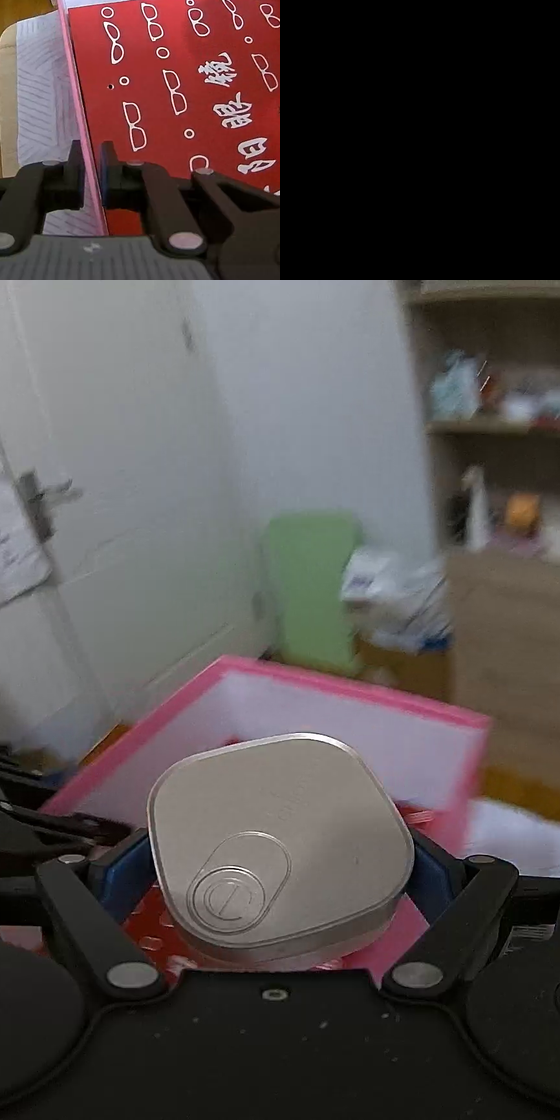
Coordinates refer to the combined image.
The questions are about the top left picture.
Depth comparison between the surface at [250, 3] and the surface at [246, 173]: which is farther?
surface at [250, 3]

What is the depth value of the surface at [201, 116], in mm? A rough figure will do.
214

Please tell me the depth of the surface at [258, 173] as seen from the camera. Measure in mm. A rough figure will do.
199

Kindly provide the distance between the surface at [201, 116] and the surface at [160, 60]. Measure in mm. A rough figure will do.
50

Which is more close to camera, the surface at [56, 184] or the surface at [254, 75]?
surface at [56, 184]

